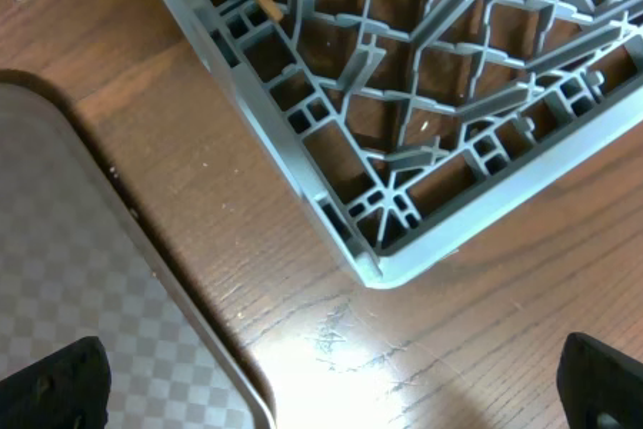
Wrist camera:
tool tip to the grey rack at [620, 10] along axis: 242 millimetres
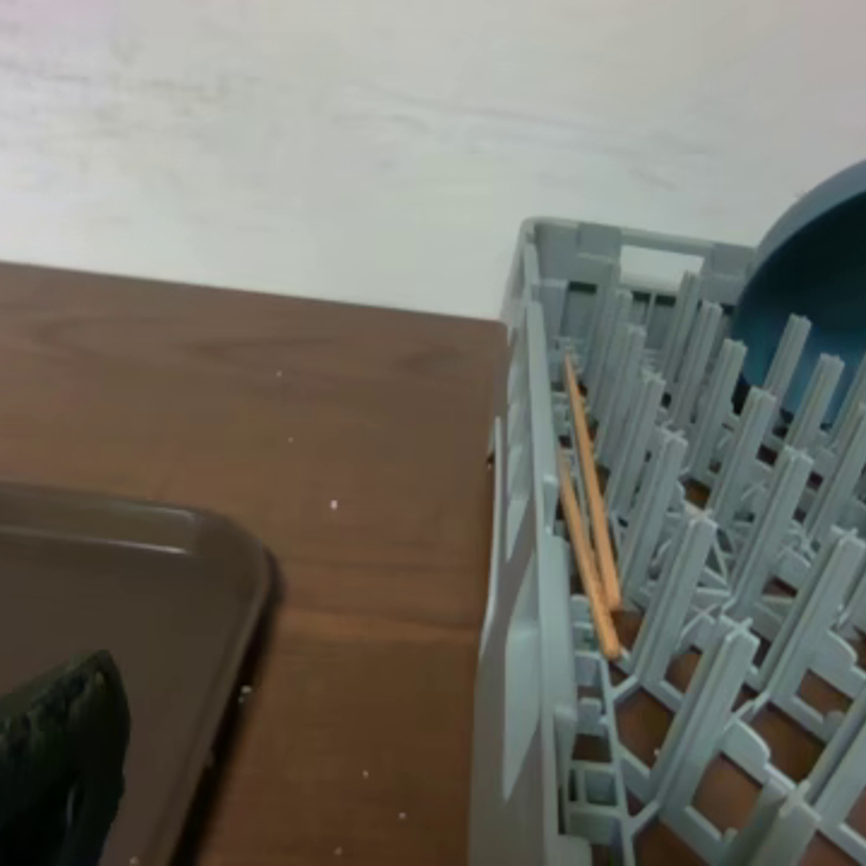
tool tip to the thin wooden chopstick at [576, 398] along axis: 387 millimetres
